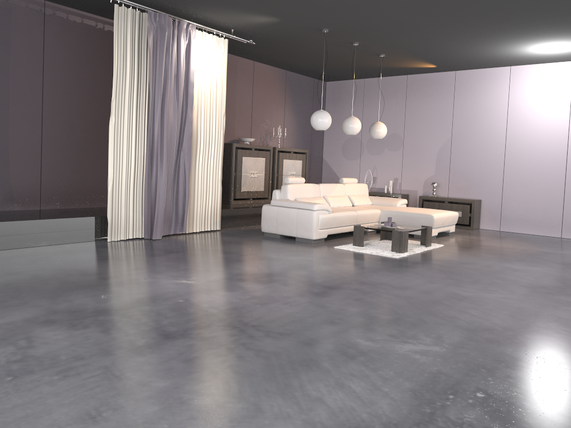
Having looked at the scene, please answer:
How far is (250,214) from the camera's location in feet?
26.8

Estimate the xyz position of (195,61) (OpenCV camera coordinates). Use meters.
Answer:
(-1.25, -1.78, 6.85)

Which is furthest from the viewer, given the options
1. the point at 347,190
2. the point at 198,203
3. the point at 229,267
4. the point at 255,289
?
the point at 347,190

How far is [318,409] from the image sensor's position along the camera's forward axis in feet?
6.79

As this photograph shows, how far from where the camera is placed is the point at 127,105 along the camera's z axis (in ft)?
19.9

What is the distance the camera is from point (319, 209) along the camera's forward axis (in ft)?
21.5

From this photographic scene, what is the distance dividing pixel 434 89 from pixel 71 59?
21.8ft

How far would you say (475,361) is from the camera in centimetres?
268

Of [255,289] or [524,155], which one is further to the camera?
[524,155]

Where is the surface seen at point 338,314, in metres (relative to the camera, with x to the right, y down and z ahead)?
(0.37, 0.87, 3.43)

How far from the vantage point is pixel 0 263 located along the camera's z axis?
454 centimetres

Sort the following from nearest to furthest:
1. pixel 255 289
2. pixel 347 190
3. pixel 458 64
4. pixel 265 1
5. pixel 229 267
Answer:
pixel 255 289, pixel 229 267, pixel 265 1, pixel 347 190, pixel 458 64

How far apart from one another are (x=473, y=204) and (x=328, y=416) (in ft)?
25.2

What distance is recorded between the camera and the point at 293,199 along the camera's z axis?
7.16 meters

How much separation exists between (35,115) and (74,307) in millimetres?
3917

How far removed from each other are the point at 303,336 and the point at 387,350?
19.5 inches

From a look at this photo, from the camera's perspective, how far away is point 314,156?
1124 cm

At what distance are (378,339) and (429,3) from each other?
14.3ft

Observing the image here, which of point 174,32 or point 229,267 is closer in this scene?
point 229,267

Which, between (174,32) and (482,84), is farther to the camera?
(482,84)

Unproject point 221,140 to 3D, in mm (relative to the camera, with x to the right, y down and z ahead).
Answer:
(-951, -729, 7356)

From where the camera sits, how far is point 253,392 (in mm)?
2200

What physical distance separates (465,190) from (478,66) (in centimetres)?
231
